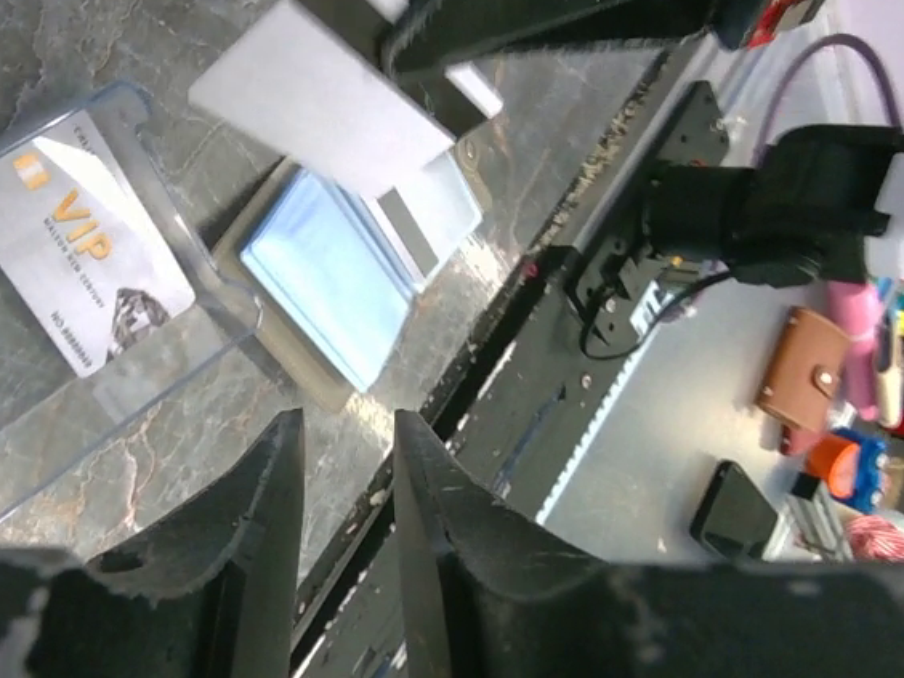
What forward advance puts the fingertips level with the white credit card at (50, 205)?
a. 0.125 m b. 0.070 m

a.

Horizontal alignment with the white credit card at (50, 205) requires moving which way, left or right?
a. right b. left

b.

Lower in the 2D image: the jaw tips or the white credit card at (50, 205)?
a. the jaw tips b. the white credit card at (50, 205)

a.

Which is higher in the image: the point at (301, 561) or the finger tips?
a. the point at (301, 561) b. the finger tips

b.

